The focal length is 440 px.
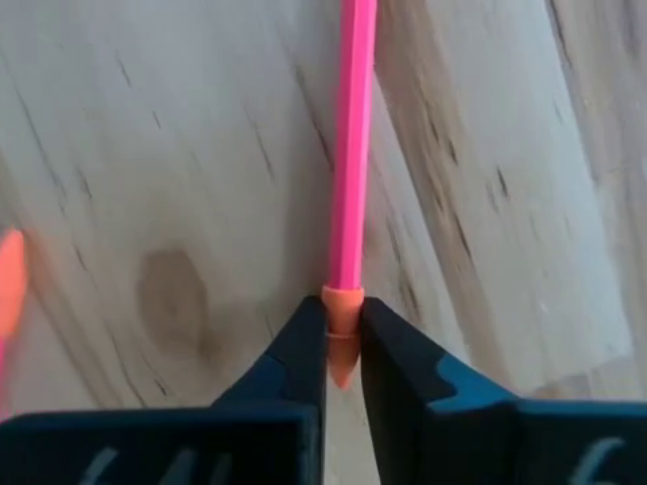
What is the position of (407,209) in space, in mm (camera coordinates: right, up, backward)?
(20, 8, -106)

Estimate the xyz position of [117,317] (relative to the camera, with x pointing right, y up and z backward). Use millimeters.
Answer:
(-49, -18, -101)

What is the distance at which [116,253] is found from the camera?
99mm

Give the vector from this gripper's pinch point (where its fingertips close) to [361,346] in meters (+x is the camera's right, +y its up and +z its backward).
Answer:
(0.003, -0.005, 0.009)

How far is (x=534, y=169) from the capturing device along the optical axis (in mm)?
108

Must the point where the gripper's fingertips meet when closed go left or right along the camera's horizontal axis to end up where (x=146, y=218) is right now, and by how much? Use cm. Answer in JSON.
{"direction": "left", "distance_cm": 4.7}

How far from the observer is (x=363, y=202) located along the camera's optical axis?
0.10 m

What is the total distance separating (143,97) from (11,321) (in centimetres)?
5.9

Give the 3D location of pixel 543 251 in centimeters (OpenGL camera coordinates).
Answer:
(5.6, -0.2, -11.2)

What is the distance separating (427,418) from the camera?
0.06 meters

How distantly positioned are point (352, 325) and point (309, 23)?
0.07m

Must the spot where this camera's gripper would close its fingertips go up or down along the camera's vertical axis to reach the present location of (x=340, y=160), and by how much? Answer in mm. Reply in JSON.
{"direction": "up", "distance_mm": 37}

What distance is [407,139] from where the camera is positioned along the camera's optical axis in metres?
0.10

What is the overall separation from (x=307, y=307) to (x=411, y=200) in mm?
36

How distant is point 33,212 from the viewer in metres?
0.10

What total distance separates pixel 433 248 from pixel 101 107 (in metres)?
0.08

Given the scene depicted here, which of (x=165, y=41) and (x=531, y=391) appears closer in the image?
(x=165, y=41)

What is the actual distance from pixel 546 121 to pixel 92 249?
111 mm

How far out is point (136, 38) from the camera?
0.09 m

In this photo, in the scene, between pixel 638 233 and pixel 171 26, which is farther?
pixel 638 233

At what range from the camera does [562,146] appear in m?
0.11

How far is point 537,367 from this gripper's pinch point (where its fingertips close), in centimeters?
5.3

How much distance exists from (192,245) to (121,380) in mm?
38

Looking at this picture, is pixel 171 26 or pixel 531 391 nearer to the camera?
pixel 171 26

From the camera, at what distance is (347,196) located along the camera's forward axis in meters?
0.10
